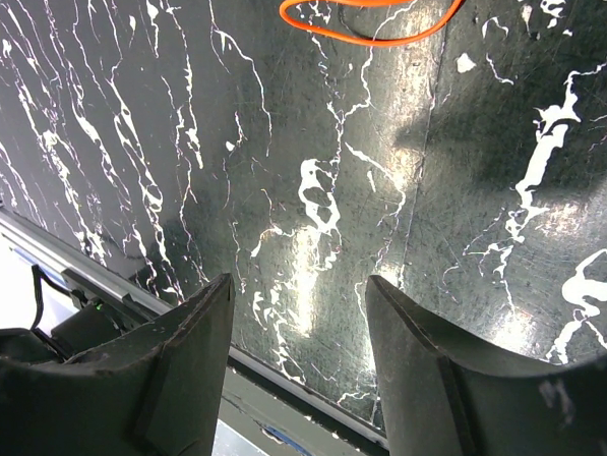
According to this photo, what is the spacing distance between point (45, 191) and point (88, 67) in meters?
0.229

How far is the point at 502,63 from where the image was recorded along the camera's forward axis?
0.445ft

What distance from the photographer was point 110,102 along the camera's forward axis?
0.283m

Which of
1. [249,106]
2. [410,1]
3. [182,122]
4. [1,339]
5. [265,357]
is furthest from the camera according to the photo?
[1,339]

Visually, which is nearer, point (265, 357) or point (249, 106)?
point (249, 106)

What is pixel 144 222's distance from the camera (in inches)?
13.48

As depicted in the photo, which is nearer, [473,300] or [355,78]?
[355,78]

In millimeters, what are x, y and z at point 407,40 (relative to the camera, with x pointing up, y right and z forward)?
(71, 39, 149)

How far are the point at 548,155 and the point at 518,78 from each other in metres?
0.029

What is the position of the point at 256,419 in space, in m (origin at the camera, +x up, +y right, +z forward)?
(-0.195, -0.048, 0.402)

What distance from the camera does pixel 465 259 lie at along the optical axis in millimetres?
181

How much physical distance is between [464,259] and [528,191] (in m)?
0.043

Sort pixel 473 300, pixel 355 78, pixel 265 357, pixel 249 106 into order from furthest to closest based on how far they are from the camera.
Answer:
1. pixel 265 357
2. pixel 249 106
3. pixel 473 300
4. pixel 355 78

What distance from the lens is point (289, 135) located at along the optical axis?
205 mm

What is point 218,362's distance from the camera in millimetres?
118

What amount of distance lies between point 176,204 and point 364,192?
162 mm

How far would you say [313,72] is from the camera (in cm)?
17.9

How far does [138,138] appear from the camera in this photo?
28.4 centimetres

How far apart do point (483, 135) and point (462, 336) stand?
3.65 inches

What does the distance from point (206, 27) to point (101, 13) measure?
0.295ft

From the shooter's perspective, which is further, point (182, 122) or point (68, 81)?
point (68, 81)

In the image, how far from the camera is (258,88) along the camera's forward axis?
201 mm

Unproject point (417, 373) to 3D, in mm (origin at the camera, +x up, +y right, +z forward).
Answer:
(-31, 24, 83)
